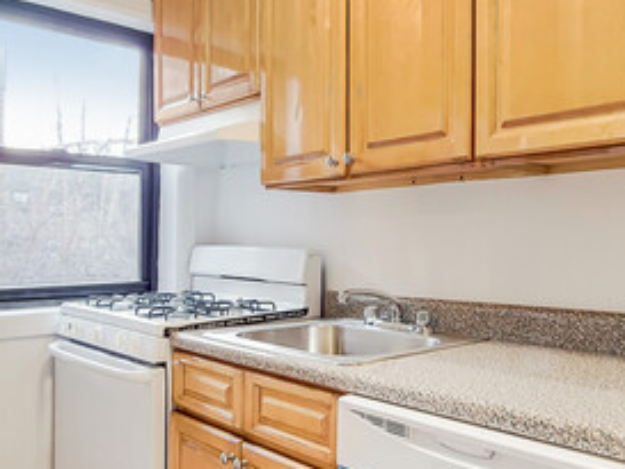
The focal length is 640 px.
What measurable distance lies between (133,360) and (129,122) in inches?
49.5

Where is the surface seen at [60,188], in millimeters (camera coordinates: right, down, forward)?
(-1005, -178, 2663)

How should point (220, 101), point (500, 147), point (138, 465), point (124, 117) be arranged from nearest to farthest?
point (500, 147)
point (138, 465)
point (220, 101)
point (124, 117)

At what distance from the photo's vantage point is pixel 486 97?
1.44 metres

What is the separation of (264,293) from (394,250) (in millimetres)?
562

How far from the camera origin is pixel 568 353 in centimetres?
152

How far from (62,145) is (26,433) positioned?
113 centimetres

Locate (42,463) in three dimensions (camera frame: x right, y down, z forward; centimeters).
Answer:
(-100, 86, 243)

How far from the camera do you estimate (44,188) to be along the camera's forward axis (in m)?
2.62

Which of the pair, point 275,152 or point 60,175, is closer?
point 275,152

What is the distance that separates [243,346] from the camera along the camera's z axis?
1.62 meters

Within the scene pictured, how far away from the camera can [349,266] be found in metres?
2.23

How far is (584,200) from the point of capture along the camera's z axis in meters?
1.60

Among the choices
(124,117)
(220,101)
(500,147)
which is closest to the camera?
(500,147)

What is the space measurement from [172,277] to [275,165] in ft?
3.31

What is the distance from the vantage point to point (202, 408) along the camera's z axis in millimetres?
1748

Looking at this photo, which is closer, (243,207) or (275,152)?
(275,152)

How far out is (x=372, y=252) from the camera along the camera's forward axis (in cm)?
215

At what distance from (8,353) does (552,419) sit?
206 centimetres

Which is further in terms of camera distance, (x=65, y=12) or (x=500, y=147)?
(x=65, y=12)

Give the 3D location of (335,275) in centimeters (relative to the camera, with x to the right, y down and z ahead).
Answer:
(9, 15, 227)

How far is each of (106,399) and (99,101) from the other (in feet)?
4.34

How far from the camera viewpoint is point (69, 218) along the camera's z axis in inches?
106
